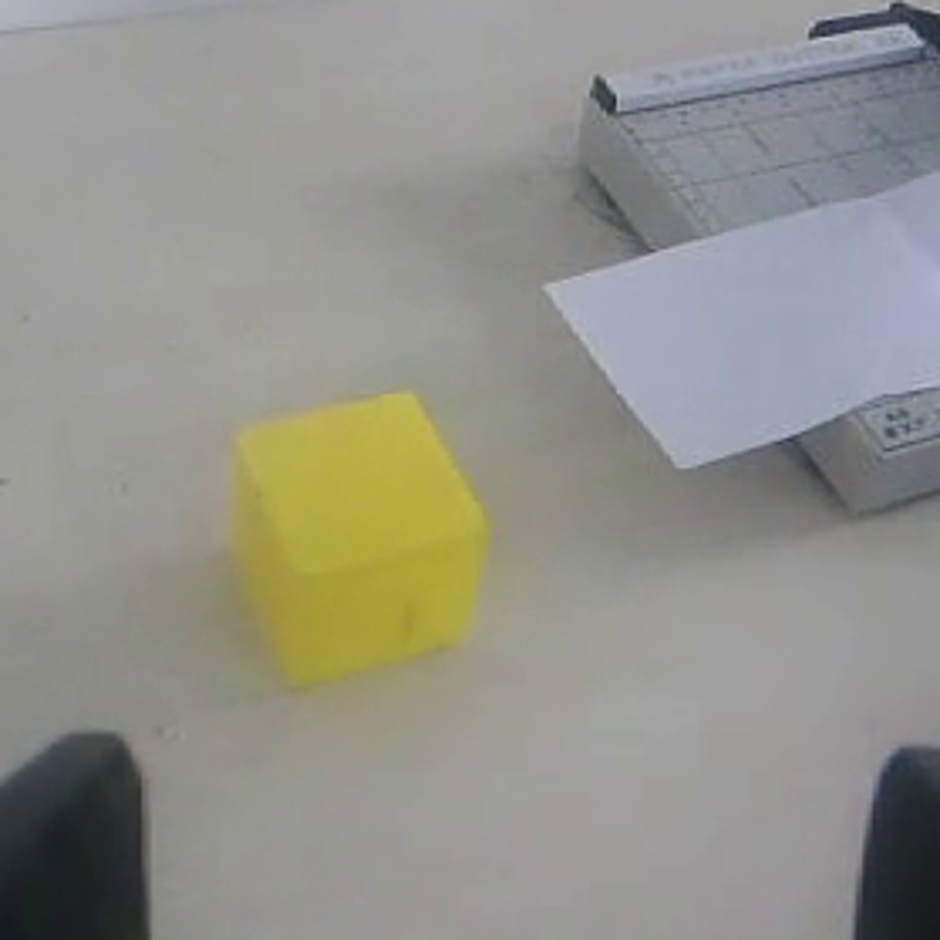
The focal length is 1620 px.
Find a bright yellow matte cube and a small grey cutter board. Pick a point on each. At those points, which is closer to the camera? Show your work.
Bright yellow matte cube: pixel (358, 520), depth ≈ 48.3 cm
Small grey cutter board: pixel (719, 143), depth ≈ 67.5 cm
Compare the depths: 48.3 < 67.5
Closer: bright yellow matte cube
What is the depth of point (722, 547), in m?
0.577
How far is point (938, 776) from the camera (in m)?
0.111
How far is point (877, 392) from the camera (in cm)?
58.7
